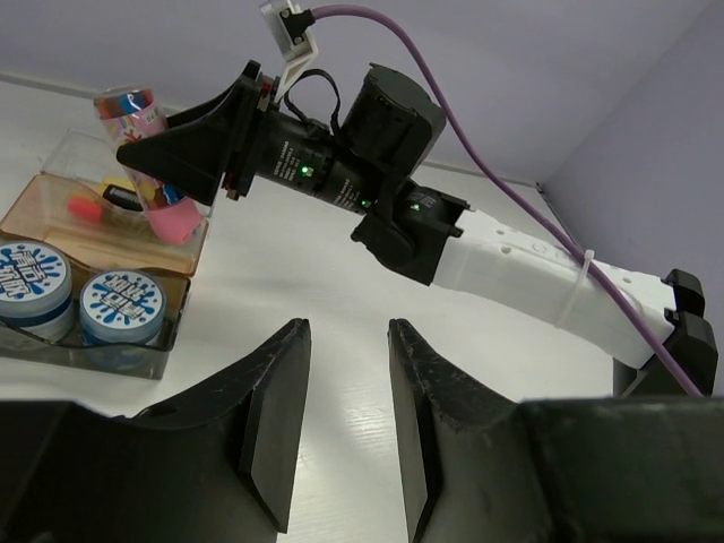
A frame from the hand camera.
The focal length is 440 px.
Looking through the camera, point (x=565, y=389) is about 0.631 metres away.
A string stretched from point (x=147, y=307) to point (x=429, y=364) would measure 0.335 metres.
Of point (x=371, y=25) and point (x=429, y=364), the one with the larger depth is point (x=371, y=25).
